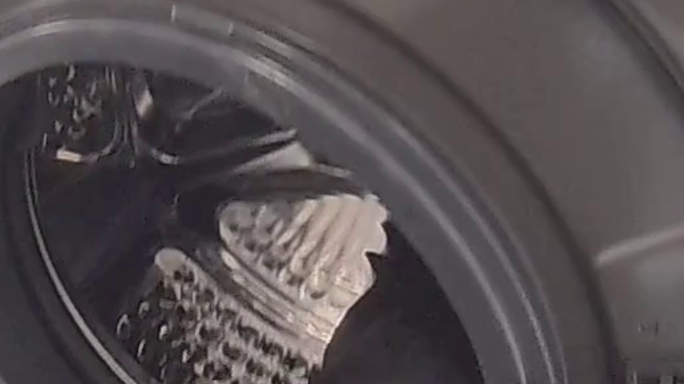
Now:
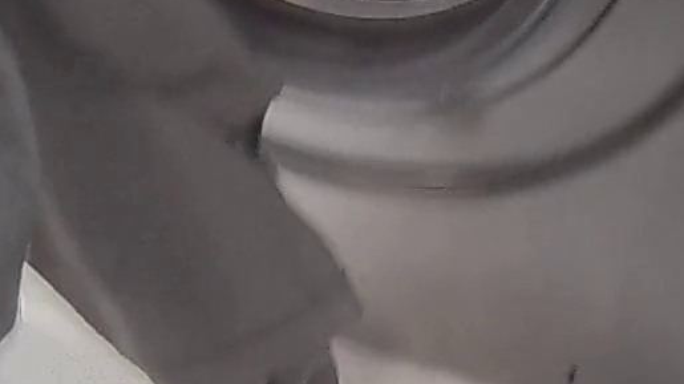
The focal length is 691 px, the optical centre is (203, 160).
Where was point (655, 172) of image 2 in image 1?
out of view
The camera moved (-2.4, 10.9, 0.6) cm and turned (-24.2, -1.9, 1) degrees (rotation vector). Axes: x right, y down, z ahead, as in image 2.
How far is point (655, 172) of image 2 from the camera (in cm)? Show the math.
Match in image 1: out of view, so can't triangulate
Estimated depth ~ 28.6 cm
